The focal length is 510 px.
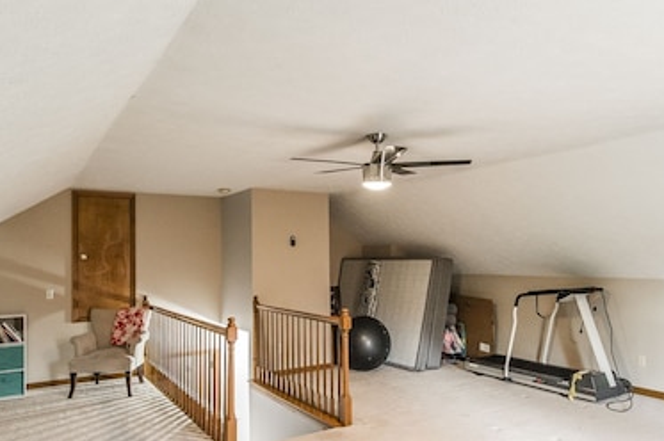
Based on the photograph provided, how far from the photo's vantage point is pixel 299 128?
11.6ft

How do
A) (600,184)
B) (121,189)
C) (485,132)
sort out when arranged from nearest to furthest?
(485,132) < (600,184) < (121,189)

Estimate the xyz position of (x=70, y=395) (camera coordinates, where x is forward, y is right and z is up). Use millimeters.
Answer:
(5105, -2694, -1814)

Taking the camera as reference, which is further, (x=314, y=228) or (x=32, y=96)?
(x=314, y=228)

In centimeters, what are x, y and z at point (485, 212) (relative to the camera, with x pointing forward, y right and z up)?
(561, 168, 7)

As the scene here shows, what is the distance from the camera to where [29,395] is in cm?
519

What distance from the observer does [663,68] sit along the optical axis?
2.55 metres

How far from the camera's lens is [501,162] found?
15.6 ft

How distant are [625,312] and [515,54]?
408 cm

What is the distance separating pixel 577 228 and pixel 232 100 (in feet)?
12.4

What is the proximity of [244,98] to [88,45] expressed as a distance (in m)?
1.34

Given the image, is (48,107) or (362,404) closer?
(48,107)

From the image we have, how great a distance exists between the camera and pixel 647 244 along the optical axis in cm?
473

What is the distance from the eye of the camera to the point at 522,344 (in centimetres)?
623

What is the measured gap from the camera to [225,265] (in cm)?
670

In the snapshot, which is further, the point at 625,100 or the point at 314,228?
the point at 314,228

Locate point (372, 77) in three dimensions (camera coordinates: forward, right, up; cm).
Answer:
(262, 21, 72)

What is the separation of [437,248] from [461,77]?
4514 mm

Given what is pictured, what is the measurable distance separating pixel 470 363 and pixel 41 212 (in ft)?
17.6

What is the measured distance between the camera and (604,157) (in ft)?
13.6

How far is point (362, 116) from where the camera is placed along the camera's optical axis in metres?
3.28

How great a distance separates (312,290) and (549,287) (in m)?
2.85

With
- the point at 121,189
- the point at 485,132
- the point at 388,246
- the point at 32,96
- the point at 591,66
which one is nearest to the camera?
the point at 32,96
